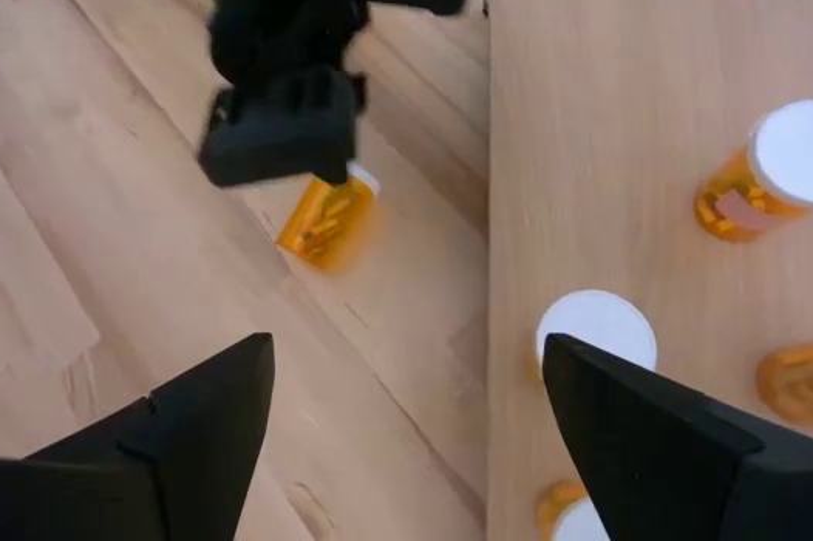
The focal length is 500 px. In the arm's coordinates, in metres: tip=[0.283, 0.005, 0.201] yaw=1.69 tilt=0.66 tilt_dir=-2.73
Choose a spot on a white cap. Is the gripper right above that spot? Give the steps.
White cap: at (809, 136)
Going straight down, the gripper lands at: (458, 385)
Gap right in the image ≈ 0.150 m
Gap up in the image ≈ 0.093 m
Image right, in the arm's axes = (cos(yaw), sin(yaw)) = (cos(1.69), sin(1.69)) = (-0.119, 0.993)
Image up, in the arm's axes = (-sin(yaw), cos(yaw)) = (-0.993, -0.119)
Move = gap right × image right + gap up × image up = 0.150 × (-0.119, 0.993) + 0.093 × (-0.993, -0.119) = (-0.110, 0.138) m
New position = tip + move = (0.283, 0.005) + (-0.110, 0.138) = (0.173, 0.143) m
Length of the move = √((-0.110)² + 0.138²) = 0.176 m
Lined up (within 0.02 m)? 0.176 ≥ 0.02, so no
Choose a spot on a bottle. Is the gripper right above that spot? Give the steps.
Bottle: at (795, 172)
Going straight down, the gripper lands at: (458, 385)
Gap right in the image ≈ 0.142 m
Gap up in the image ≈ 0.079 m
Image right, in the arm's axes = (cos(yaw), sin(yaw)) = (cos(1.69), sin(1.69)) = (-0.119, 0.993)
Image up, in the arm's axes = (-sin(yaw), cos(yaw)) = (-0.993, -0.119)
Move = gap right × image right + gap up × image up = 0.142 × (-0.119, 0.993) + 0.079 × (-0.993, -0.119) = (-0.095, 0.132) m
New position = tip + move = (0.283, 0.005) + (-0.095, 0.132) = (0.188, 0.137) m
Length of the move = √((-0.095)² + 0.132²) = 0.163 m
Lined up (within 0.02 m)? 0.163 ≥ 0.02, so no
